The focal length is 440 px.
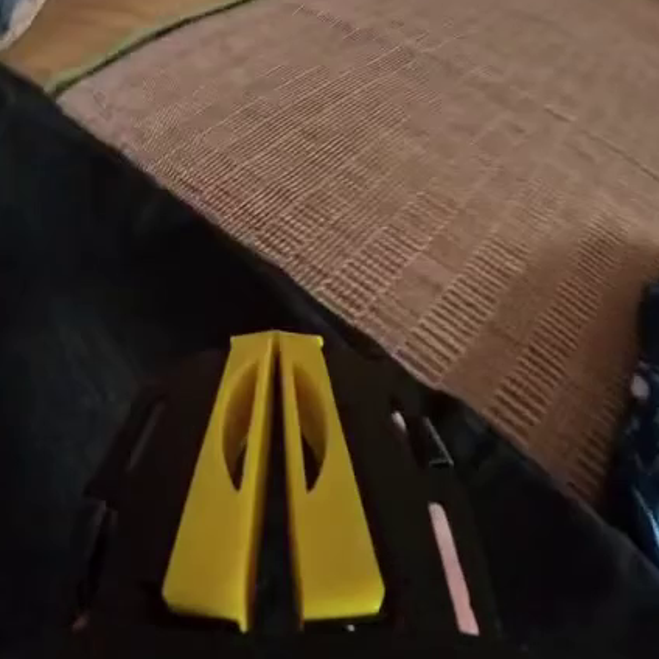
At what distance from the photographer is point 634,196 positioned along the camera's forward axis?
17.85 inches

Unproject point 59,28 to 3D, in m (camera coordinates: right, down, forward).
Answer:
(-0.493, -0.575, 0.614)

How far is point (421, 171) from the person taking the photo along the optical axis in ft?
1.443

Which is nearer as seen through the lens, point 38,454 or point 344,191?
point 38,454

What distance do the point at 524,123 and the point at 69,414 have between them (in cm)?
58.9

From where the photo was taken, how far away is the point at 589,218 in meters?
0.426

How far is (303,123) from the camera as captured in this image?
47.0 cm

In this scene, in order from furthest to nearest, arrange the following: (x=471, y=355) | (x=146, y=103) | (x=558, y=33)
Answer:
(x=558, y=33)
(x=146, y=103)
(x=471, y=355)

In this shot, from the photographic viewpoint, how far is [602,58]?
64.7cm

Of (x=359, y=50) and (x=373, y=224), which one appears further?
(x=359, y=50)

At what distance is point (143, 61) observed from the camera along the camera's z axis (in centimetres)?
54.0

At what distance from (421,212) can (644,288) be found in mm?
242

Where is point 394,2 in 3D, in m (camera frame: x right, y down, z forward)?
(0.131, -0.594, 0.675)

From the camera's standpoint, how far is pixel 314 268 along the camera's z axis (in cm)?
37.0

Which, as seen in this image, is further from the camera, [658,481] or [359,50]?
[359,50]

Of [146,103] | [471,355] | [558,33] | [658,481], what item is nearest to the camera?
[658,481]

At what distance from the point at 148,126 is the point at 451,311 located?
0.400m

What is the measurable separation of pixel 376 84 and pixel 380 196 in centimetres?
21.5

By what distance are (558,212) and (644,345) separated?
16.8 cm

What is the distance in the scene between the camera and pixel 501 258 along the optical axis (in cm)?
38.9

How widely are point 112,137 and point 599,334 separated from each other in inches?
21.83

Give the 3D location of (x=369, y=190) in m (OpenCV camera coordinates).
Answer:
(0.040, -0.136, 0.421)

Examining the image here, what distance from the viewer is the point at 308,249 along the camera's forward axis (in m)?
0.381
